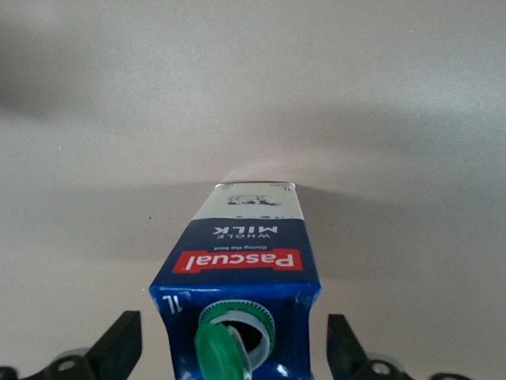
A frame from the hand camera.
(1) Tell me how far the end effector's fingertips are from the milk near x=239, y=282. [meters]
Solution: 0.049 meters
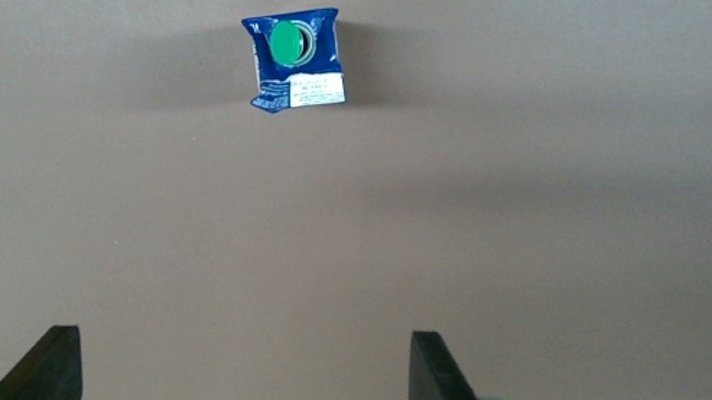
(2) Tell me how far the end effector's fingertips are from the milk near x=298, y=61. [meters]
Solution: 0.259 meters
